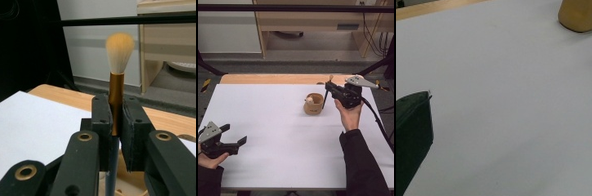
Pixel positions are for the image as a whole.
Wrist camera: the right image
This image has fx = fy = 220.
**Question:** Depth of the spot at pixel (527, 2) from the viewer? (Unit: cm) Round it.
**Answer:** Somewhere near 45 centimetres.

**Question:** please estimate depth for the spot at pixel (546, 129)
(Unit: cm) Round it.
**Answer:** About 23 centimetres from the camera.

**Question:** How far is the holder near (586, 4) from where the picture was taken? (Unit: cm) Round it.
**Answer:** That's 33 centimetres.

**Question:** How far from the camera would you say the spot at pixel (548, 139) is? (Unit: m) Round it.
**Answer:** 0.22 metres from the camera.

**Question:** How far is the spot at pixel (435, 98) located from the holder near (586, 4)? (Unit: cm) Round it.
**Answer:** They're about 27 centimetres apart.

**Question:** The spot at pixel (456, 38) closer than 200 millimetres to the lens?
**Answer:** no

